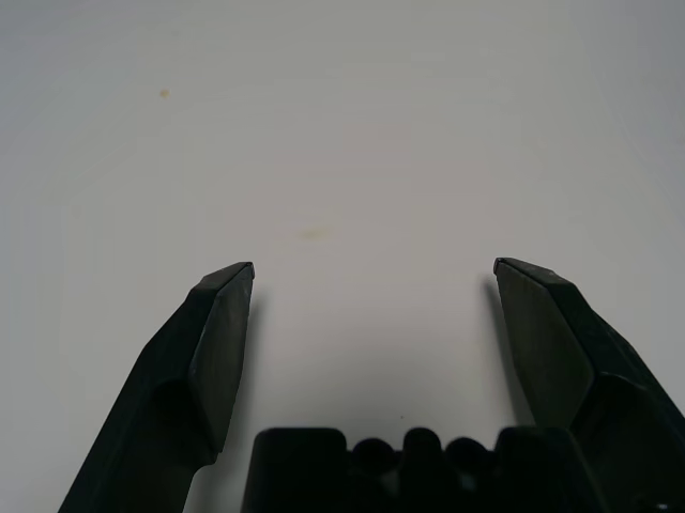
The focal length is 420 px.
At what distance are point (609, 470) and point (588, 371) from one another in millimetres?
19

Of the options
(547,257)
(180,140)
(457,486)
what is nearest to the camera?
(457,486)

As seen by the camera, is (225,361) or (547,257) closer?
(225,361)

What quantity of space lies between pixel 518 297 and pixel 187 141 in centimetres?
17.8

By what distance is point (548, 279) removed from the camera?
10.3cm

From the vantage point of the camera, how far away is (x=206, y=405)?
7.7 centimetres

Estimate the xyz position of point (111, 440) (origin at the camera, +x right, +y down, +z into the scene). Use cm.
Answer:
(-3.4, 2.7, 6.2)

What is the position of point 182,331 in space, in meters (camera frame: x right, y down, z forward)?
(-0.031, 0.014, 0.081)

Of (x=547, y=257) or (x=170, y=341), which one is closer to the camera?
(x=170, y=341)

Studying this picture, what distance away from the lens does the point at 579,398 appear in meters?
0.081

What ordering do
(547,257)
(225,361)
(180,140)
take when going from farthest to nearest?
(180,140)
(547,257)
(225,361)

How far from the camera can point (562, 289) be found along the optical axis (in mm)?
98

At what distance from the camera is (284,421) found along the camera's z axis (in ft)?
0.400

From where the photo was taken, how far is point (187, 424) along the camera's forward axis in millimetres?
78

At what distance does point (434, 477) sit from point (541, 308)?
0.055 meters

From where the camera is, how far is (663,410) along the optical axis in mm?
72

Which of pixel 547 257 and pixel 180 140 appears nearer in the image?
pixel 547 257

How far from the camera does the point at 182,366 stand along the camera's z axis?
0.240 feet

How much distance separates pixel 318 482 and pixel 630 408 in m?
0.059

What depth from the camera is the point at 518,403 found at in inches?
4.75

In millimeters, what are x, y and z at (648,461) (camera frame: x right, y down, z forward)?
(53, 35, 73)
